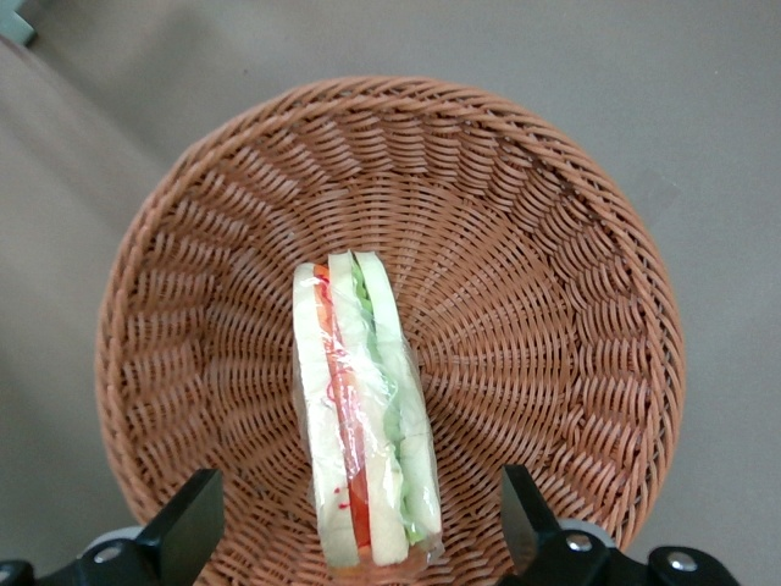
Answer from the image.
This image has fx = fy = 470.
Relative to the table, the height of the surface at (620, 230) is 6.1 cm.
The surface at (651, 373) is 5.5 cm above the table.
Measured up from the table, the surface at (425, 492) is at 11.4 cm.
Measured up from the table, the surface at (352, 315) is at 6.1 cm.
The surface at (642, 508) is 5.9 cm above the table.
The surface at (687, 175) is 0.0 cm above the table.
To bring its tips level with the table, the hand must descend 12.9 cm.
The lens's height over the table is 28.9 cm.
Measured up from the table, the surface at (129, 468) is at 5.8 cm.
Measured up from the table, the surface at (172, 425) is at 3.1 cm.
